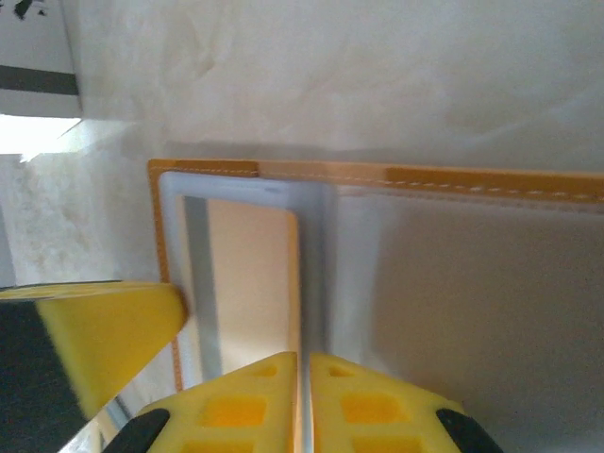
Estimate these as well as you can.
Which is farther out, the point at x=264, y=66 or the holder at x=453, y=180?
the point at x=264, y=66
the camera and the point at x=570, y=276 more than 10 centimeters apart?
no
Guess how far the point at x=380, y=286 is from the lens.
9 centimeters
